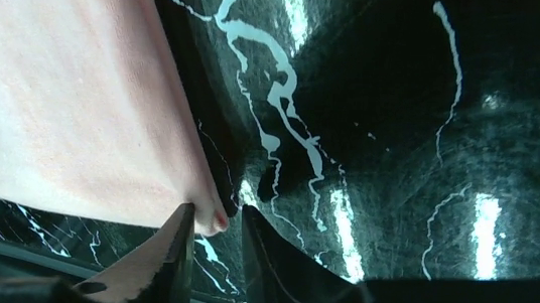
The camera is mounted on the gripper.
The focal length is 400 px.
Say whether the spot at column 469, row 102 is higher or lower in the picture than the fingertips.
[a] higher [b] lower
a
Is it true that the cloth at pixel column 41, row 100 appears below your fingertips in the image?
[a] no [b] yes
a
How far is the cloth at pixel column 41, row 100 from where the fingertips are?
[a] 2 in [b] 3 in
b
